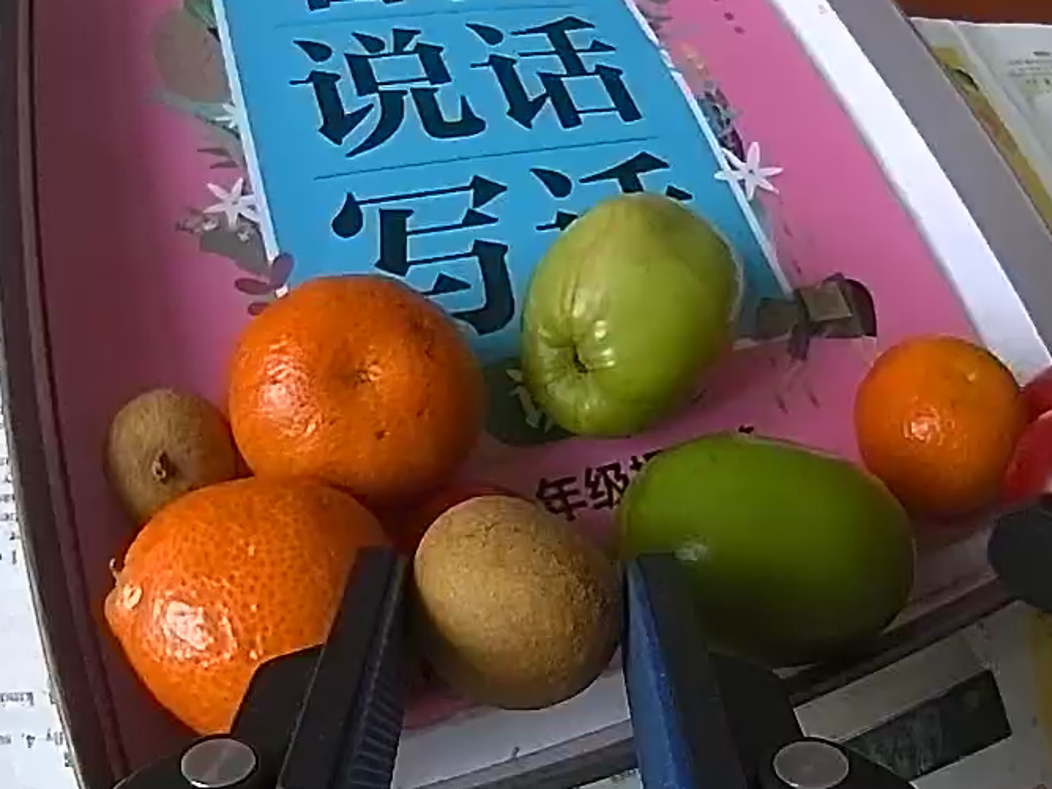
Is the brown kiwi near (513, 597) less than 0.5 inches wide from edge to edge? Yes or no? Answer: no
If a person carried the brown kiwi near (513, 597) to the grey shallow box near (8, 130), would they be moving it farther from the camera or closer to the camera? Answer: farther
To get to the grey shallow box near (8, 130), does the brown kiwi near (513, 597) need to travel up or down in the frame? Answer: up
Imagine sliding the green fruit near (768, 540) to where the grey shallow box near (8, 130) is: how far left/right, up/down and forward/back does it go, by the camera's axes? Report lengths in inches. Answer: left 5.5 / up 2.8 / forward 1.0
